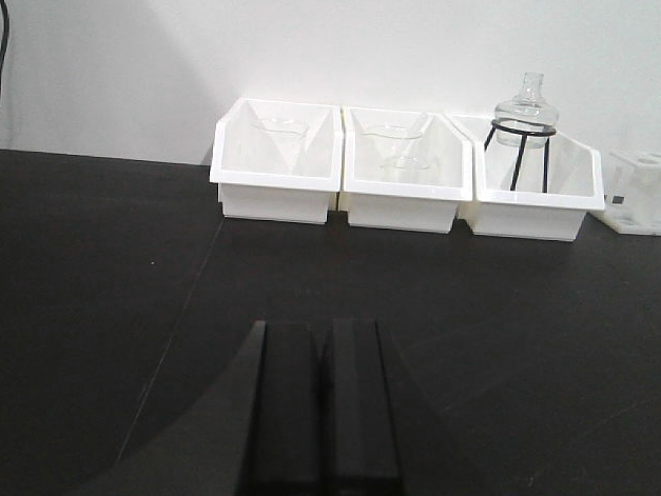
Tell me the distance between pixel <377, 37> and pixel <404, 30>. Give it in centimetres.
3.9 centimeters.
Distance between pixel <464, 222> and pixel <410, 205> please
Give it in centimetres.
10.1 centimeters.
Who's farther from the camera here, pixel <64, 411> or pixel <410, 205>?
Pixel <410, 205>.
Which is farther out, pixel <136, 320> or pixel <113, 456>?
Pixel <136, 320>.
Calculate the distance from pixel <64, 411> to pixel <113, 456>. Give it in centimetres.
5.4 centimeters.
